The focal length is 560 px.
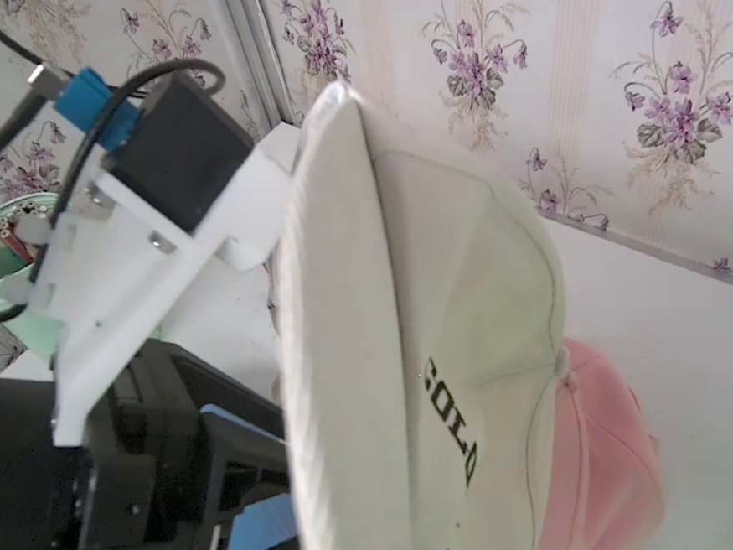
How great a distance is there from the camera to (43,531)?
5.61 inches

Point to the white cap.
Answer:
[463, 277]

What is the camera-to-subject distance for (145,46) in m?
0.697

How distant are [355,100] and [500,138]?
0.572 meters

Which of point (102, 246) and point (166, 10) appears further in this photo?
point (166, 10)

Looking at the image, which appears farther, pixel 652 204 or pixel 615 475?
pixel 652 204

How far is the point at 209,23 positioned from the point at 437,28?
1.024 ft

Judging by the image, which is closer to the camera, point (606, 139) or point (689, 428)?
point (689, 428)

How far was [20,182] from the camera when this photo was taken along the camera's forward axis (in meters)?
0.640

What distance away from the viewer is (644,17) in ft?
1.540

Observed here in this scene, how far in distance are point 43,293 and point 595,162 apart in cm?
52.9

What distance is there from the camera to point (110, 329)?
0.500 ft

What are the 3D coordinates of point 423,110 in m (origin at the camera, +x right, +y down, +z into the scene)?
(0.070, -0.179, 0.686)

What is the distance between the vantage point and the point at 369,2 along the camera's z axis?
0.649 meters

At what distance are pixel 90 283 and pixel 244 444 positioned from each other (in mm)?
59

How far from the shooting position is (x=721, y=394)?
0.442 m

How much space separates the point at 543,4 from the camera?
0.520m

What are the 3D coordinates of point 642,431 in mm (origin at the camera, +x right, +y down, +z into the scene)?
(185, 98, 362)
